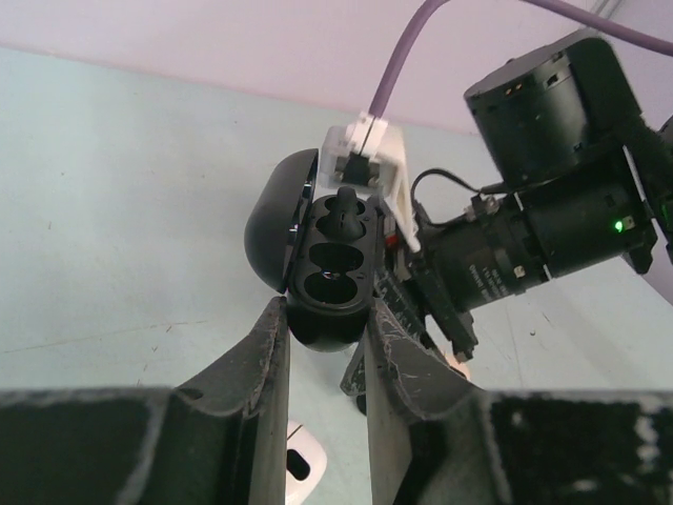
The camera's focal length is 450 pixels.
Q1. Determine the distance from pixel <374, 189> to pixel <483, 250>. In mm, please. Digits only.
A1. 71

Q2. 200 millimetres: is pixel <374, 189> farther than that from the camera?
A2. yes

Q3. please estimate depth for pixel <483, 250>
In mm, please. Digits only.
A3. 250

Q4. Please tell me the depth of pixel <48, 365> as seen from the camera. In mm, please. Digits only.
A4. 270

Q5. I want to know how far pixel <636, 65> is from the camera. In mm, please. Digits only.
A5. 761

